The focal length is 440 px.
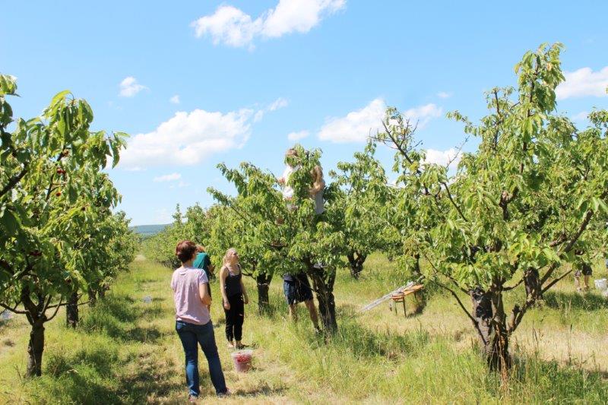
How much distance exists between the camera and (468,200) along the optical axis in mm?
3578

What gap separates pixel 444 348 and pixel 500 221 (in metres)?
2.58

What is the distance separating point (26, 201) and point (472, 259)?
4291 millimetres

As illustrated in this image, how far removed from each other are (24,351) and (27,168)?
5846 millimetres

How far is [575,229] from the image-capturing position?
14.1ft

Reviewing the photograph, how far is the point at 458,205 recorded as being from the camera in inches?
181

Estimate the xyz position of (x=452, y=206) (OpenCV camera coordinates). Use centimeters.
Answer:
(150, 4, 438)

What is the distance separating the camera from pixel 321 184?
6180mm

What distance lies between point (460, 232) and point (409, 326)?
5320 millimetres

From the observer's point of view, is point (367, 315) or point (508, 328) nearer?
point (508, 328)

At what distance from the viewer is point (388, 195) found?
5.43 metres

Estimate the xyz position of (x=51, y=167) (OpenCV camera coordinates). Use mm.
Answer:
(-2140, -296, 3686)

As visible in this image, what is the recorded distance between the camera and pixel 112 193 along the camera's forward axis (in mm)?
4648

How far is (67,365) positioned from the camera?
613cm

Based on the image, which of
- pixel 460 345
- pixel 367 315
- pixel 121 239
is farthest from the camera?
pixel 121 239

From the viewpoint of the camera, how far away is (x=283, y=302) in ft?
34.2

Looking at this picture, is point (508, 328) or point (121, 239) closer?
point (508, 328)

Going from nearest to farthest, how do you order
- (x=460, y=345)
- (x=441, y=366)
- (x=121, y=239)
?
(x=441, y=366) < (x=460, y=345) < (x=121, y=239)

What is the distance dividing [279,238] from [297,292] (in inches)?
67.7

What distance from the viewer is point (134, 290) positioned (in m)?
17.6

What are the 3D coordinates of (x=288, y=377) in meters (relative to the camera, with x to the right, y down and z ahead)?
(-0.20, 2.24, 5.57)

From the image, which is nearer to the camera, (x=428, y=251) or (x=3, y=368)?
(x=428, y=251)

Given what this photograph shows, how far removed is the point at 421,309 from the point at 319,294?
4.28m
